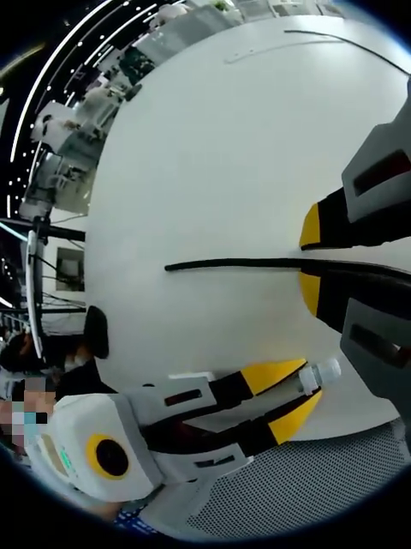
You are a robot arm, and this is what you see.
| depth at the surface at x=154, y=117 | 10.6 inches |
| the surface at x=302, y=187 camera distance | 4.9 inches |
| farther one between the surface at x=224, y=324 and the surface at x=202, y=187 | The surface at x=202, y=187 |
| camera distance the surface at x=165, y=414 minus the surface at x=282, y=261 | -1.7 inches |
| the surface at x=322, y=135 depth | 4.4 inches |
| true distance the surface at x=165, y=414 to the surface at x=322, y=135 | 10.1 inches |
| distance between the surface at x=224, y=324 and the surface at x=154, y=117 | 15.9 inches |
